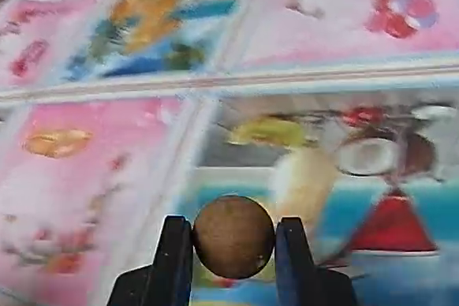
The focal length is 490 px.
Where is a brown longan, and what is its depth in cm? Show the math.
Location: (234, 235)
Edge pixels: (234, 195), (234, 279)
Apparent size = 279 − 195 = 84 px
True size ≈ 2.1 cm
Depth = focal length × true size ÷ apparent size = 490 × 2.1 ÷ 84 = 12.2 cm
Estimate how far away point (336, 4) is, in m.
0.276
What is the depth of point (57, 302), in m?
0.188
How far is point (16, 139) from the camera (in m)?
0.292
